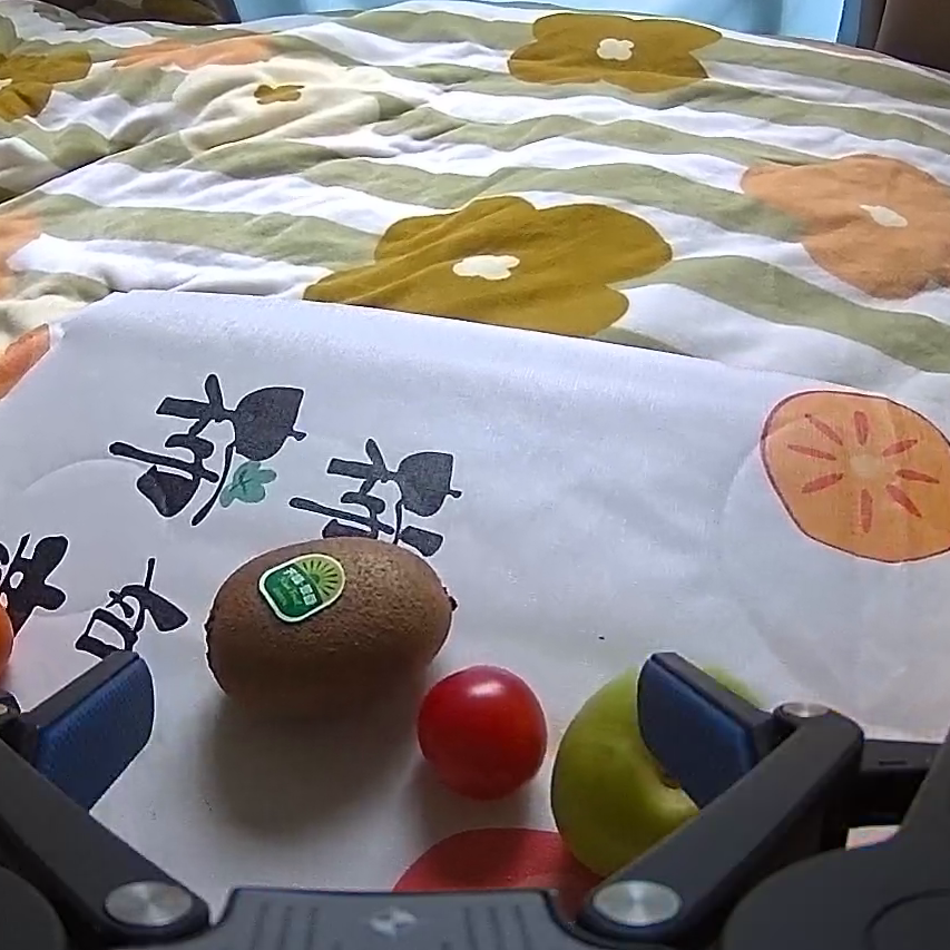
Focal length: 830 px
Considering only width, is the small red tomato at (479,724) narrow enough to pass between fingers opened to 1.5 centimetres? Reply YES or NO. Answer: NO
Tell me the move, in the camera's own directions (left/right, up/down, forward/back), that brings the green apple at (615,804) to where the small red tomato at (479,724) is. Answer: 2.4 centimetres to the left; 0.8 centimetres up; 3.5 centimetres forward
